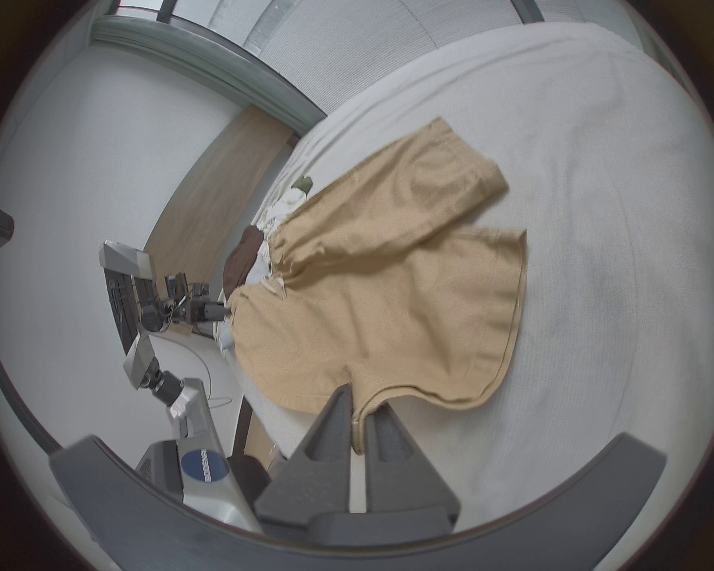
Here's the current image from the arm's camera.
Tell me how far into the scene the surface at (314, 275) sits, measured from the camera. 306 mm
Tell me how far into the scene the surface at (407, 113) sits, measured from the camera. 337 mm
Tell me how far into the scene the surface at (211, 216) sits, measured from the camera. 862 mm
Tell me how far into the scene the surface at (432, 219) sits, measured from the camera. 180 mm
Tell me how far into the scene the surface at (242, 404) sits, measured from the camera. 1053 mm
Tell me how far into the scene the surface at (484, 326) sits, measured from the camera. 127 mm
